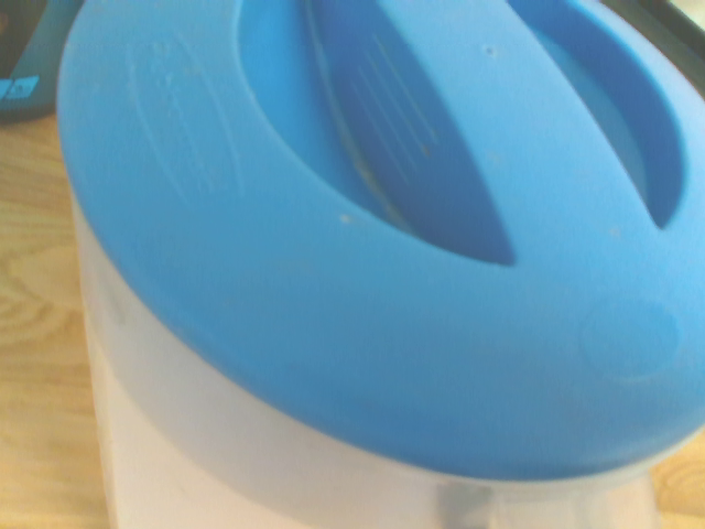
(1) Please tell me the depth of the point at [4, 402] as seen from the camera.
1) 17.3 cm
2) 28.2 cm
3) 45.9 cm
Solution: 2) 28.2 cm
